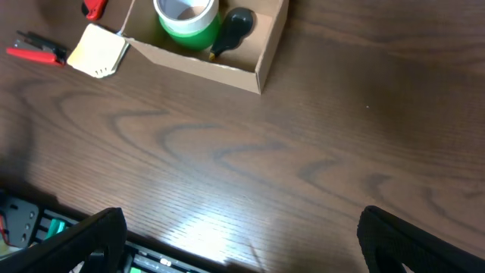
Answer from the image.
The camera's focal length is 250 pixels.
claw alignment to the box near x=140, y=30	left by 14.4 centimetres / up by 6.2 centimetres
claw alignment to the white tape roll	left by 6.9 centimetres / up by 6.7 centimetres
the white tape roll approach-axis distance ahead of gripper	26.9 centimetres
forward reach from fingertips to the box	30.4 centimetres
